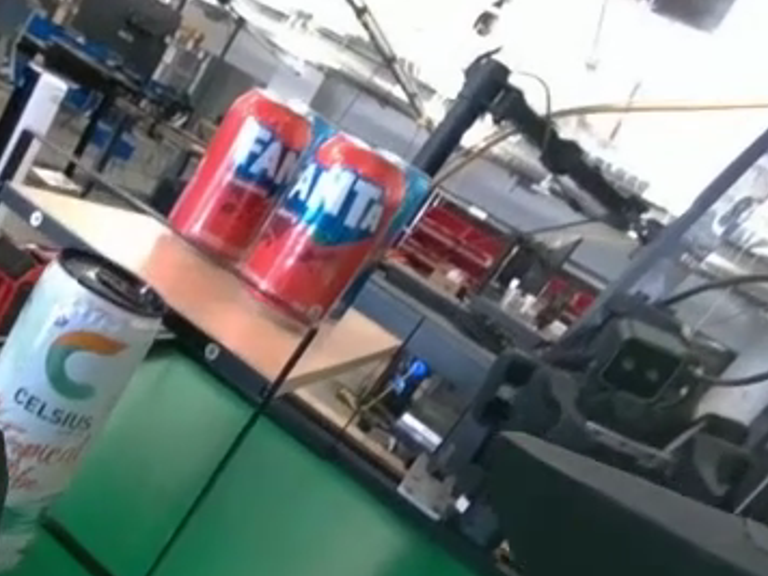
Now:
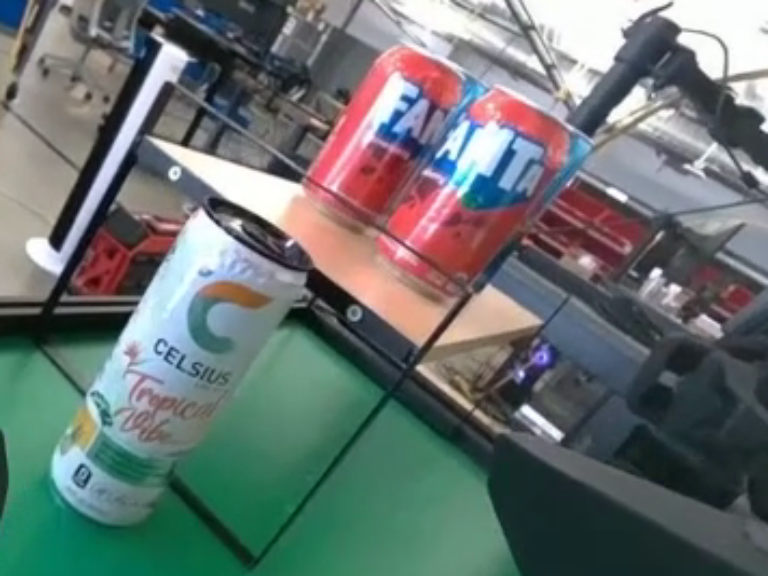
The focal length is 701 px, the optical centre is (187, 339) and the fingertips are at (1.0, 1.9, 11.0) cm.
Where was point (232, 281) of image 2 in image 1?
[87, 330]
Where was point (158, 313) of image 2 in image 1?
[17, 363]
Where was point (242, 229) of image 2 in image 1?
[97, 278]
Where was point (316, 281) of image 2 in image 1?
[174, 322]
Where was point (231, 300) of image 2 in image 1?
[87, 349]
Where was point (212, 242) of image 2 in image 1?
[66, 292]
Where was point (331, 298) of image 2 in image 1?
[191, 337]
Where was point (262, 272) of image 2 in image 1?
[116, 321]
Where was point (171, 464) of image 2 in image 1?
[40, 509]
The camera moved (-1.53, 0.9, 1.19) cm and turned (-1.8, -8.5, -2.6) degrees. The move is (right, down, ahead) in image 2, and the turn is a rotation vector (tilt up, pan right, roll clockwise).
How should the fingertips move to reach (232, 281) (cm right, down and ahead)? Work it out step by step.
Same point in image 1: (87, 330)
Lens distortion: small
Corrected for the turn = (87, 330) rotated by (1.8, 8.5, 2.6) degrees = (193, 306)
Disparity in x = 193 − 232 = -39 px
Pixels from centre = 193 − 187 = 6 px
Depth = (focal length × move right − pixels from centre × move ahead) / disparity = (701 × (-1.53) − 6 × 1.19) / (-39) = (-1072.53 − 7.14) / (-39) = -1079.67 / (-39) = 27.7 cm
Right of the camera = (x − centre x) × depth / focal length = (232 − 187) × 27.7 / 701 = 1.8 cm
Down from the camera = (y − centre y) × depth / focal length = (281 − 339) × 27.7 / 701 = -2.3 cm
From the fingertips = (right, down, depth) − fingertips = (1.8, -2.3, 27.7) − (1.0, 1.9, 11.0) = (0.8, -4.2, 16.7) cm
If I closed now, would that point be between the fingertips? no
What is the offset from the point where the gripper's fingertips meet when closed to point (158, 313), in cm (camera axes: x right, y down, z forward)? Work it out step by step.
Same point in image 1: (17, 363)
Lens distortion: small
Corrected for the turn = (17, 363) rotated by (1.8, 8.5, 2.6) degrees = (124, 335)
Disparity in x = 124 − 158 = -34 px
Pixels from centre = 124 − 187 = -63 px
Depth = (focal length × move right − pixels from centre × move ahead) / disparity = (701 × (-1.53) − (-63) × 1.19) / (-34) = (-1072.53 − (-74.97)) / (-34) = -997.56 / (-34) = 29.3 cm
Right of the camera = (x − centre x) × depth / focal length = (158 − 187) × 29.3 / 701 = -1.2 cm
Down from the camera = (y − centre y) × depth / focal length = (313 − 339) × 29.3 / 701 = -1.1 cm
From the fingertips = (right, down, depth) − fingertips = (-1.2, -1.1, 29.3) − (1.0, 1.9, 11.0) = (-2.2, -3.0, 18.3) cm
If I closed now, would that point be between the fingertips? no
